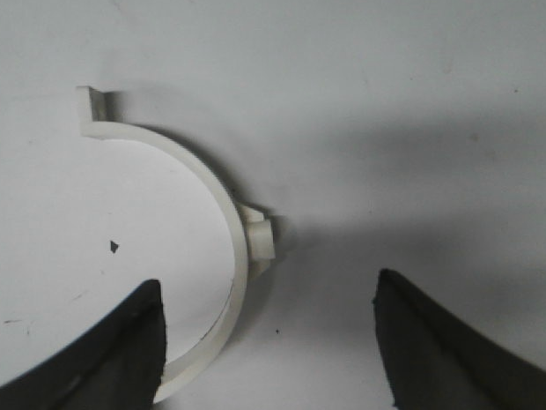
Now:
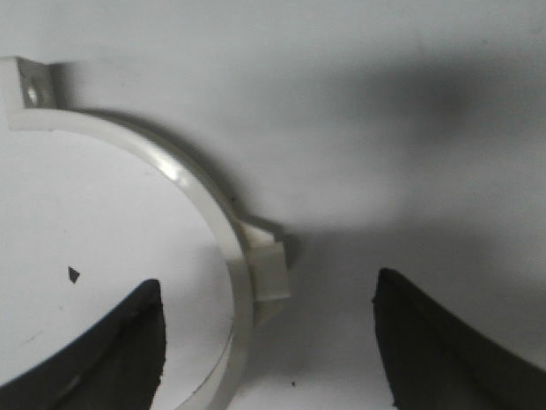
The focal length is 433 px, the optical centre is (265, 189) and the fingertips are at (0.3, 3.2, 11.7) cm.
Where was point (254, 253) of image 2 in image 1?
[249, 226]
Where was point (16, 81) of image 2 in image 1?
[87, 103]
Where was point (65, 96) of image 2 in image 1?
[115, 115]
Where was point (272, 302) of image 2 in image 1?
[262, 262]
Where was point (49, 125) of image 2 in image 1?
[110, 133]
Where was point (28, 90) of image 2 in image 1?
[94, 109]
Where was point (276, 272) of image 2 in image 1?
[265, 241]
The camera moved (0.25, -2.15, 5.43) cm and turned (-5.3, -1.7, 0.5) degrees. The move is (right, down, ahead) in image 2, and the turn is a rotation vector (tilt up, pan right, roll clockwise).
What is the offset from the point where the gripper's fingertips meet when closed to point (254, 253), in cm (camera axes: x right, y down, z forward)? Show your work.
Same point in image 1: (249, 226)
Lens distortion: small
With the camera's turn undone = (249, 226) rotated by (5.3, 1.7, -0.5) degrees = (262, 186)
Parallax in y = 186 - 253 = -67 px
Pixels from centre = 186 - 189 = -3 px
Depth = (focal length * move down - pixels from centre * move ahead) / parallax = (433 * (-2.15) - (-3) * 5.43) / (-67) = (-930.95 - (-16.29)) / (-67) = -914.66 / (-67) = 13.7 cm
Right of the camera = (x - centre x) * depth / focal length = (254 - 265) * 13.7 / 433 = -0.3 cm
Down from the camera = (y - centre y) * depth / focal length = (253 - 189) * 13.7 / 433 = 2.0 cm
From the fingertips = (right, down, depth) - fingertips = (-0.3, 2.0, 13.7) - (0.3, 3.2, 11.7) = (-0.6, -1.2, 2.0) cm
Is that point where the fingertips would close? no
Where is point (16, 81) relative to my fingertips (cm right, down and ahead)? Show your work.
Same point in image 1: (87, 103)
Lens distortion: small
With the camera's turn undone = (87, 103) rotated by (5.3, 1.7, -0.5) degrees = (97, 63)
Parallax in x = 97 - 16 = 81 px
Pixels from centre = 97 - 265 = -168 px
Depth = (focal length * move right - pixels from centre * move ahead) / parallax = (433 * 0.25 - (-168) * 5.43) / 81 = (108.25 - (-912.24)) / 81 = 1020.49 / 81 = 12.6 cm
Right of the camera = (x - centre x) * depth / focal length = (16 - 265) * 12.6 / 433 = -7.2 cm
Down from the camera = (y - centre y) * depth / focal length = (81 - 189) * 12.6 / 433 = -3.1 cm
From the fingertips = (right, down, depth) - fingertips = (-7.2, -3.1, 12.6) - (0.3, 3.2, 11.7) = (-7.5, -6.3, 0.9) cm
Is that point where the fingertips would close? no
